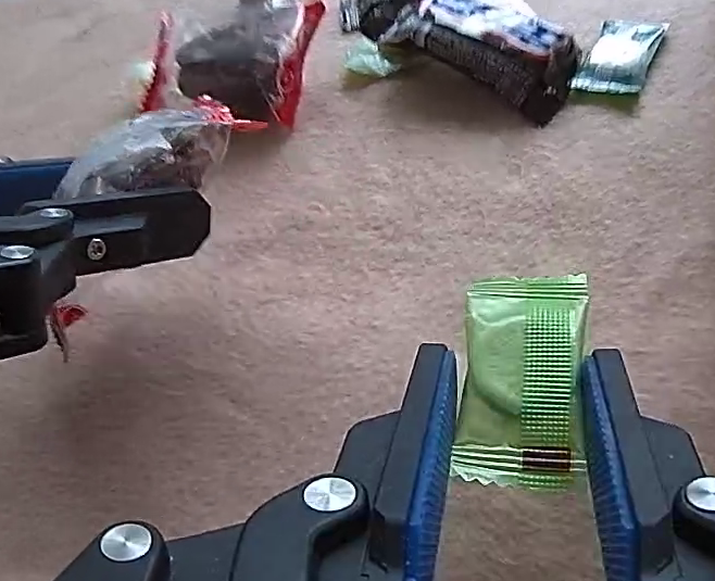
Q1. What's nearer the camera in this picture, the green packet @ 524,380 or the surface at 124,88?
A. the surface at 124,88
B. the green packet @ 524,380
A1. B

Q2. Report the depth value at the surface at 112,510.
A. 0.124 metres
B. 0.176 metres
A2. B

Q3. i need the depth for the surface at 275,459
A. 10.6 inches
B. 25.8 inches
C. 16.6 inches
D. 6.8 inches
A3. D

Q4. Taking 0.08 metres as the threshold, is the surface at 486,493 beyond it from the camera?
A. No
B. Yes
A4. B

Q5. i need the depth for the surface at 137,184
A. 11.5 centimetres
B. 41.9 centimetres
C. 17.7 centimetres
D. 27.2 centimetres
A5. C

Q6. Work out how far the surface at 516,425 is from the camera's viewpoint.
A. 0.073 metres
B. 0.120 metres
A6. B

